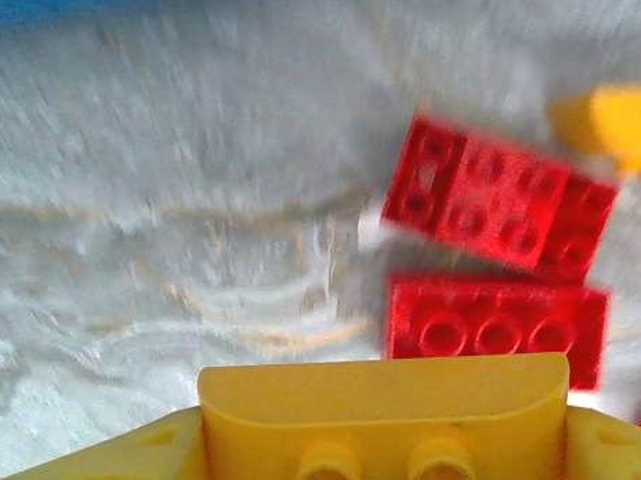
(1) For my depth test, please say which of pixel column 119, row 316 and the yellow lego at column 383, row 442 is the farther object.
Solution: pixel column 119, row 316
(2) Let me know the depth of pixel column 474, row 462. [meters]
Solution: 0.08 meters
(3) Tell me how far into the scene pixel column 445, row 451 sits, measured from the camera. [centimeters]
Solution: 7 centimeters
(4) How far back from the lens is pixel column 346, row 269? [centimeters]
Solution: 17 centimeters
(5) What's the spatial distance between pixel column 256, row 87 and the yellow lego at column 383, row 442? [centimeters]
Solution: 12 centimeters
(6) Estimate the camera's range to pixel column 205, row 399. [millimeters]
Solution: 85 millimeters
